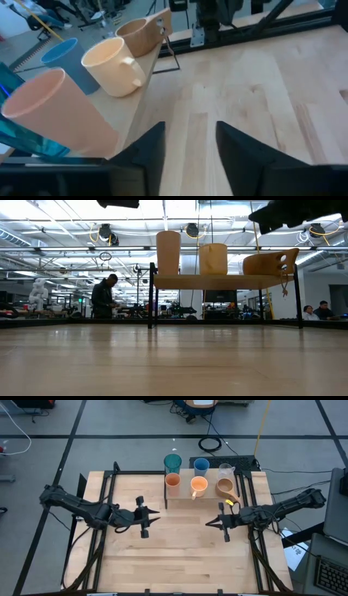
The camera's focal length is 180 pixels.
> From the tips of the fingers, how far is it to the front-row cups at [111, 65]? (in centimetres) A rough figure will do.
Distance is 23 centimeters.
